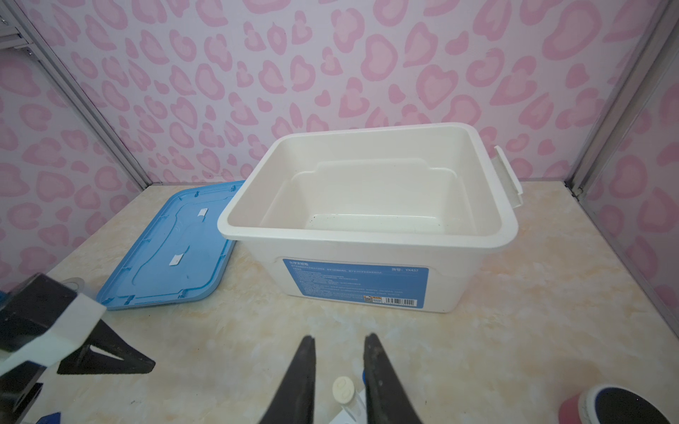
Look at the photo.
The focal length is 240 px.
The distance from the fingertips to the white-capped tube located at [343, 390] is 8.8 cm.
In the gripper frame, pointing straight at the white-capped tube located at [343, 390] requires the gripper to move down.
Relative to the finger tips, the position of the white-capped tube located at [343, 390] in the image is lower.
